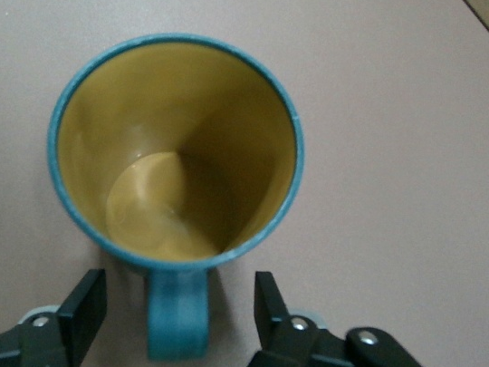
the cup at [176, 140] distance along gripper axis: 39 mm
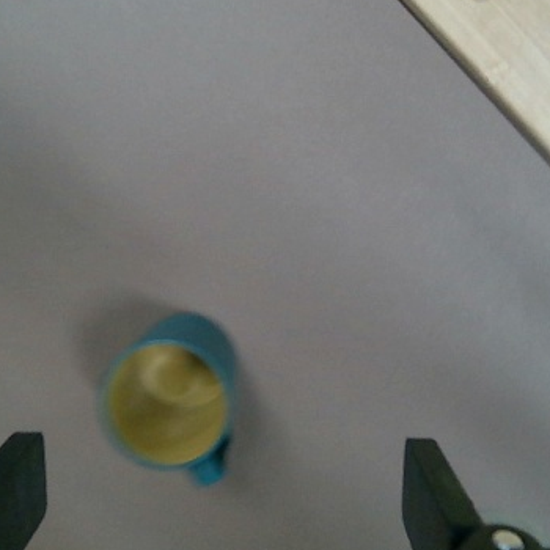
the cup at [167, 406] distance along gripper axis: 290 mm
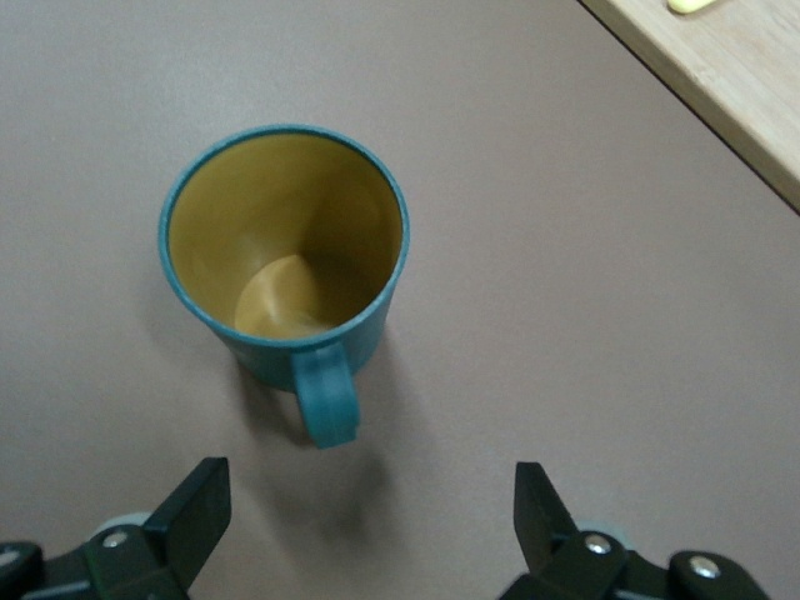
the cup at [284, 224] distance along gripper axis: 71 mm
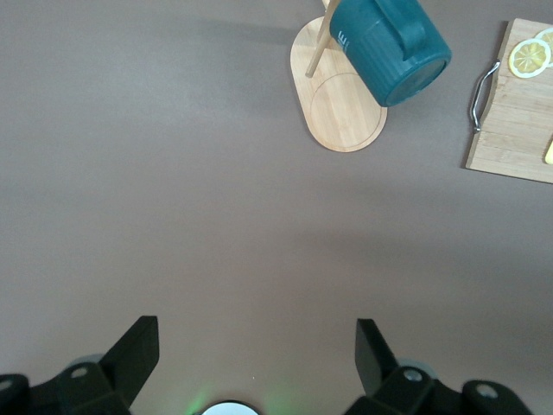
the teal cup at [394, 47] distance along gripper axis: 148 mm
